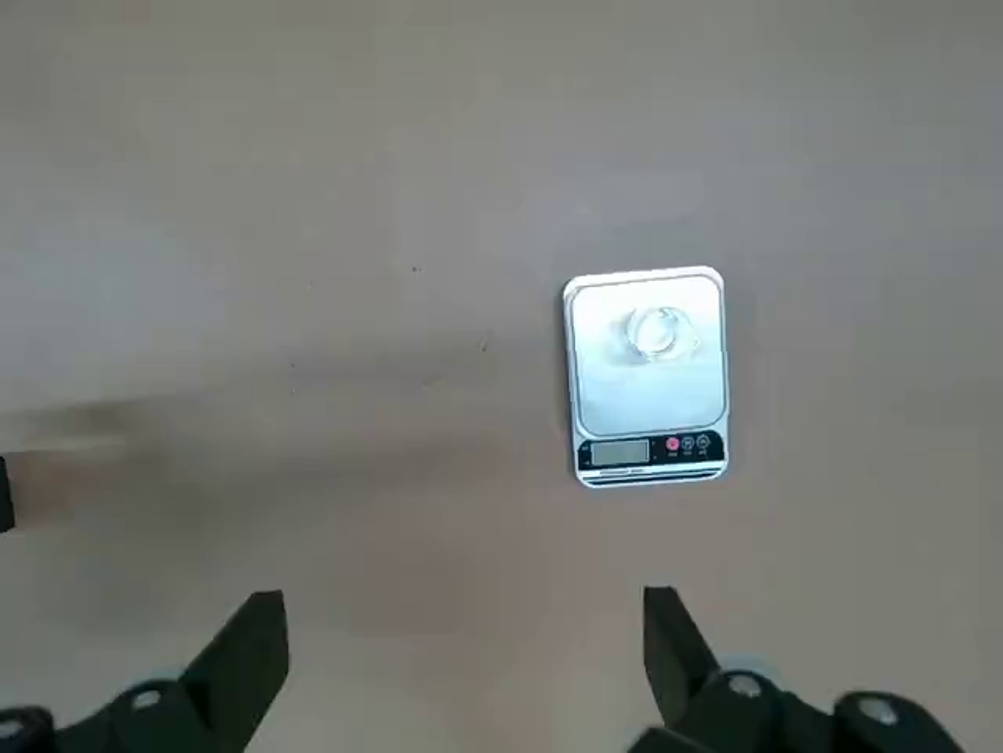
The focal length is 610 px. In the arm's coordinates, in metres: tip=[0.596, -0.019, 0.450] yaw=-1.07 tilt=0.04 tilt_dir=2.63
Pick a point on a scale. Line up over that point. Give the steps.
Scale: pixel (643, 330)
Spot straight below the gripper: (510, 374)
Gap right in the picture ≈ 0.120 m
Gap up in the picture ≈ 0.045 m
Picture right, in the arm's axes = (cos(yaw), sin(yaw)) = (cos(-1.07), sin(-1.07)) = (0.480, -0.877)
Picture up, in the arm's axes = (-sin(yaw), cos(yaw)) = (0.877, 0.480)
Move = gap right × picture right + gap up × picture up = 0.120 × (0.480, -0.877) + 0.045 × (0.877, 0.480) = (0.097, -0.084) m
Target = tip + move = (0.596, -0.019) + (0.097, -0.084) = (0.693, -0.103) m
Distance to move = √(0.097² + (-0.084)²) = 0.128 m
Lined up to begin with (within 0.02 m)? 0.128 ≥ 0.02, so no
